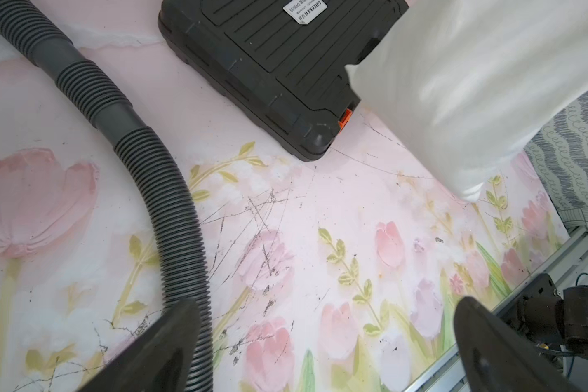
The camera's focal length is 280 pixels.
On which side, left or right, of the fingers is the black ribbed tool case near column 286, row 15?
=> left
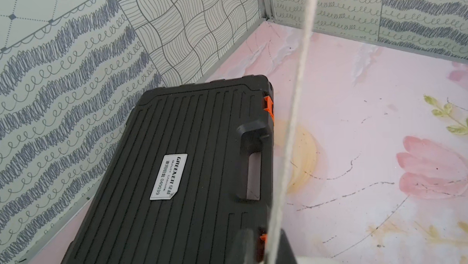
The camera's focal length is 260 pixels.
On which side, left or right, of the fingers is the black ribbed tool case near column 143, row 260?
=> left
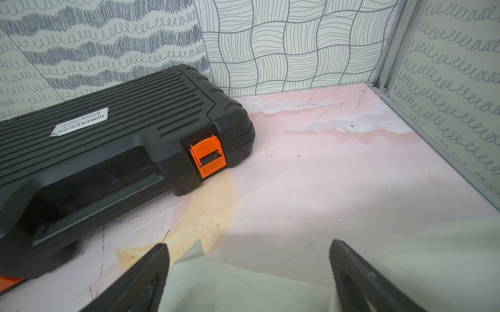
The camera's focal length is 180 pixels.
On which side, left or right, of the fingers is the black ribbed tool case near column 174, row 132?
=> left
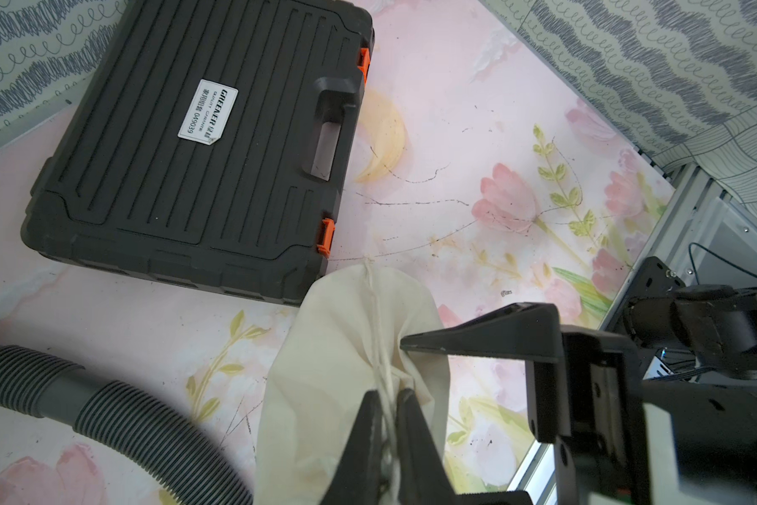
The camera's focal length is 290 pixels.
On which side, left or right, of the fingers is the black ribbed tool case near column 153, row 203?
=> left
